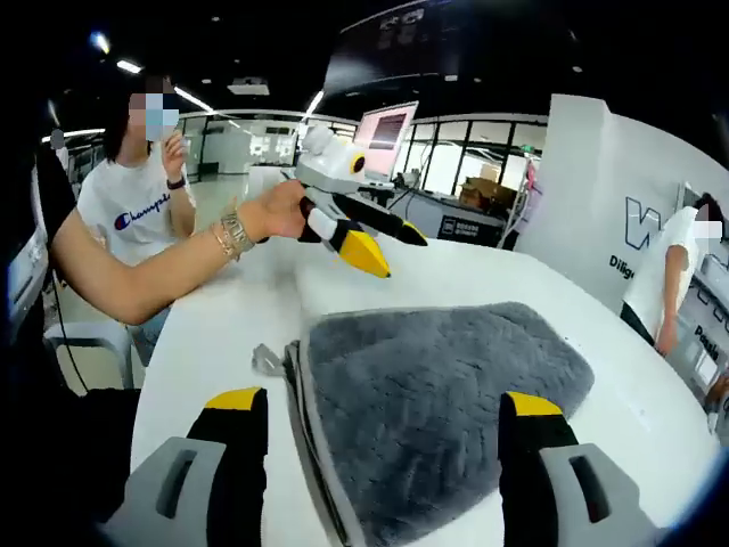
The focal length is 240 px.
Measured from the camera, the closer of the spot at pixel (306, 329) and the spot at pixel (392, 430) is the spot at pixel (392, 430).
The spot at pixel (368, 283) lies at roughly 15 inches from the camera.
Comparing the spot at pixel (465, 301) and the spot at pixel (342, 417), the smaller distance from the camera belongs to the spot at pixel (342, 417).
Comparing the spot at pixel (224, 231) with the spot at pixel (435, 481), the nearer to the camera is the spot at pixel (435, 481).
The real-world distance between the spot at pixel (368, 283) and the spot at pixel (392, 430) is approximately 10 inches.
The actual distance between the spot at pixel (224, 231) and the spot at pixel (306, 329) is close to 7 inches.
